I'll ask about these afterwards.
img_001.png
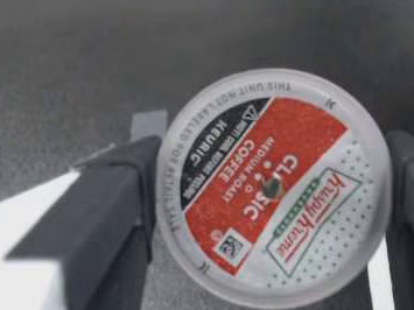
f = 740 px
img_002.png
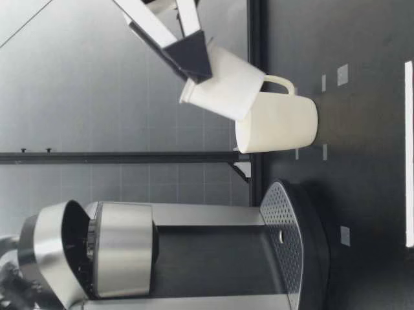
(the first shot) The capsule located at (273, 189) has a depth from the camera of 116 mm.
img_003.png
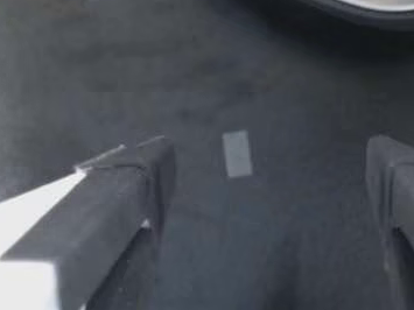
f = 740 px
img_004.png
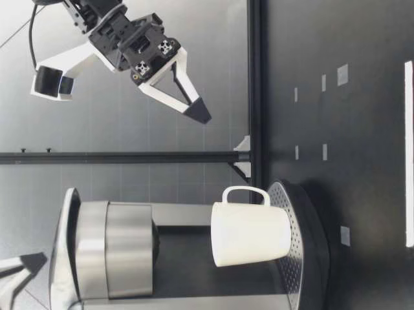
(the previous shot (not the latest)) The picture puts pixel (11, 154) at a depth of 317 mm.
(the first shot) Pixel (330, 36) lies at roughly 388 mm from the camera.
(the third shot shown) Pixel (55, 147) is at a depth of 316 mm.
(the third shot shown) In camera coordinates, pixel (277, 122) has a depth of 307 mm.
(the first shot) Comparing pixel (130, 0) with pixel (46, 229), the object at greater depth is pixel (130, 0).
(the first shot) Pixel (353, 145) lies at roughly 114 mm from the camera.
